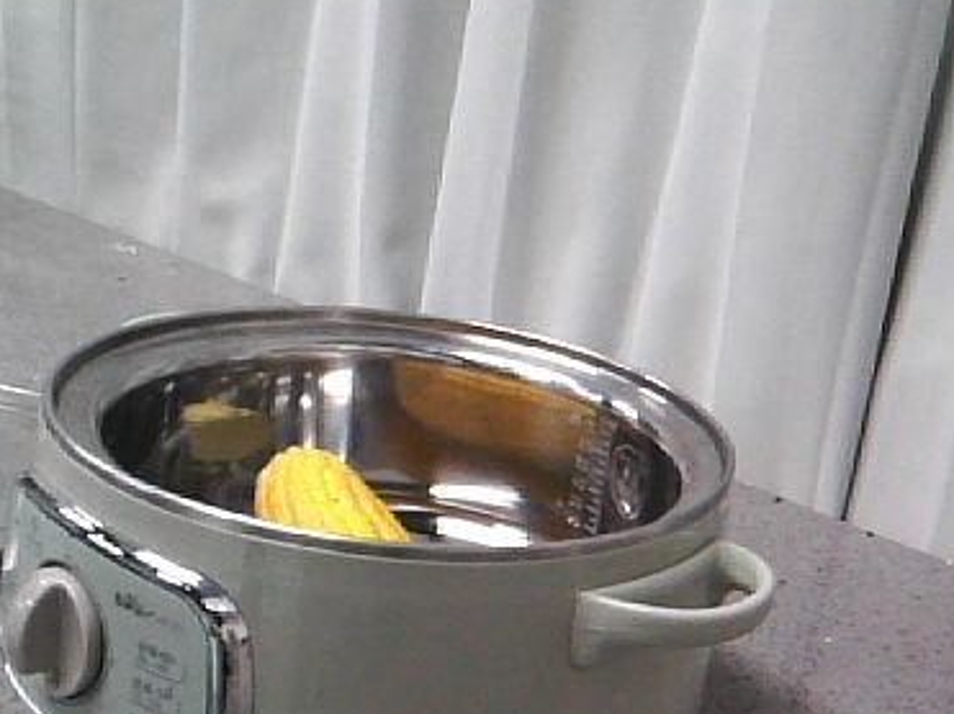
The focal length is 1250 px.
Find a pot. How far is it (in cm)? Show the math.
Position in the image: (325, 710)
Endpoints: (5, 556), (711, 646)
Size in pixels = √((711 − 5)² + (646 − 556)²) = 712 px
Physical size ≈ 22.3 cm
Depth = focal length × physical size ÷ size in pixels = 1250 × 22.3 ÷ 712 = 39.2 cm
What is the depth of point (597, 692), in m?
0.391
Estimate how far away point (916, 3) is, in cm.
70.5
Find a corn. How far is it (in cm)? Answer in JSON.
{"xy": [307, 489], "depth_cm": 45.9}
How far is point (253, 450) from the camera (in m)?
0.514
